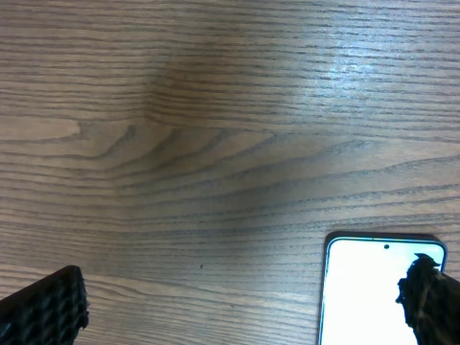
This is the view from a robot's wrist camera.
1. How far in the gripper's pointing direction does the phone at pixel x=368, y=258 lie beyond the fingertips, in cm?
The phone at pixel x=368, y=258 is 9.4 cm ahead.
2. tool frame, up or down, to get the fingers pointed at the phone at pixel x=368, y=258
In the end effector's frame, pointing straight at the phone at pixel x=368, y=258 requires the gripper to move down.
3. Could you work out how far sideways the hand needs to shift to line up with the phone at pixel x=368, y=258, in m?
0.091 m to the right to line up with the phone at pixel x=368, y=258.
